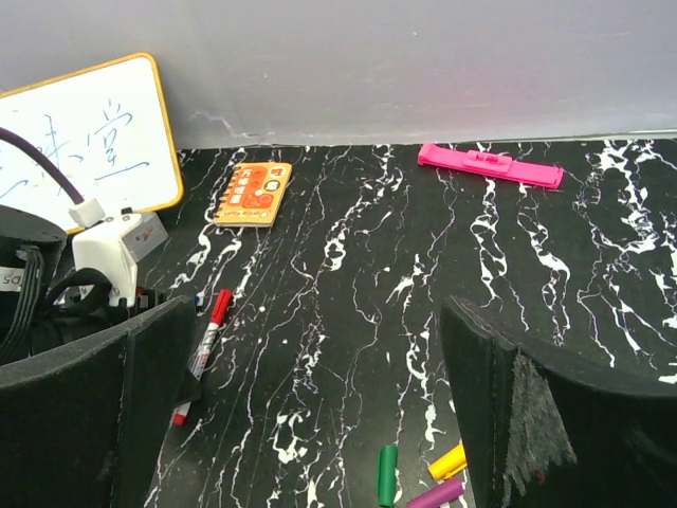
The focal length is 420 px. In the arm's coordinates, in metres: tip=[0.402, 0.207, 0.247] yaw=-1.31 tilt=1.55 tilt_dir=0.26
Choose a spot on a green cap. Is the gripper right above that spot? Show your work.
Green cap: at (388, 452)
Where the gripper would land: (395, 453)
Offset right in the picture ≈ -0.005 m
Offset up in the picture ≈ 0.000 m
Picture right, in the arm's axes = (cos(yaw), sin(yaw)) = (cos(-1.31), sin(-1.31)) = (0.258, -0.966)
Picture up, in the arm's axes = (-sin(yaw), cos(yaw)) = (0.966, 0.258)
Move = offset right × picture right + offset up × picture up = -0.005 × (0.258, -0.966) + 0.000 × (0.966, 0.258) = (-0.001, 0.005) m
Goal = tip + move = (0.402, 0.207) + (-0.001, 0.005) = (0.401, 0.212) m
Length of the move = √((-0.001)² + 0.005²) = 0.005 m
Lined up (within 0.02 m)? 0.005 < 0.02, so yes
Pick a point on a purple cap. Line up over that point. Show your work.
Purple cap: at (447, 491)
Where the gripper would land: (395, 453)
Offset right in the picture ≈ 0.035 m
Offset up in the picture ≈ -0.029 m
Picture right, in the arm's axes = (cos(yaw), sin(yaw)) = (cos(-1.31), sin(-1.31)) = (0.258, -0.966)
Picture up, in the arm's axes = (-sin(yaw), cos(yaw)) = (0.966, 0.258)
Move = offset right × picture right + offset up × picture up = 0.035 × (0.258, -0.966) + (-0.029) × (0.966, 0.258) = (-0.019, -0.041) m
Goal = tip + move = (0.402, 0.207) + (-0.019, -0.041) = (0.383, 0.166) m
Length of the move = √((-0.019)² + (-0.041)²) = 0.045 m
Lined up to begin with (within 0.02 m)? 0.045 ≥ 0.02, so no
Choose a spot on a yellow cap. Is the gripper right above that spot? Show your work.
Yellow cap: at (452, 463)
Where the gripper would land: (395, 453)
Offset right in the picture ≈ 0.041 m
Offset up in the picture ≈ -0.010 m
Picture right, in the arm's axes = (cos(yaw), sin(yaw)) = (cos(-1.31), sin(-1.31)) = (0.258, -0.966)
Picture up, in the arm's axes = (-sin(yaw), cos(yaw)) = (0.966, 0.258)
Move = offset right × picture right + offset up × picture up = 0.041 × (0.258, -0.966) + (-0.010) × (0.966, 0.258) = (0.001, -0.042) m
Goal = tip + move = (0.402, 0.207) + (0.001, -0.042) = (0.403, 0.165) m
Length of the move = √(0.001² + (-0.042)²) = 0.042 m
Lined up (within 0.02 m)? 0.042 ≥ 0.02, so no
